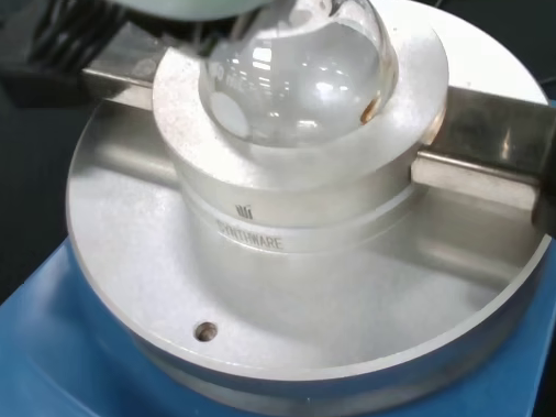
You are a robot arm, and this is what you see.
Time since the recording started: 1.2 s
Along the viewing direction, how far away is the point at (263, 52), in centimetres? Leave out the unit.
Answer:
14.7
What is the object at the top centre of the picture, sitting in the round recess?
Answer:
It is a clear, rounded glass vessel that looks like a flask.
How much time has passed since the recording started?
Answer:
1.2 seconds have passed since the recording started.
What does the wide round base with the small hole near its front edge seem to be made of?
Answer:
Silver-coloured metal
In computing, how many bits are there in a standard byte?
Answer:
A standard byte has eight bits.
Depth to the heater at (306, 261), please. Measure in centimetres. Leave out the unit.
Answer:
17.0
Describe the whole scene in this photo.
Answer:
A clear glass vessel sits in a round, silver-coloured holder with a wide, dish-like base. Flat grey pieces reach in from the left and right, and a blue surface shows below against a dark background.
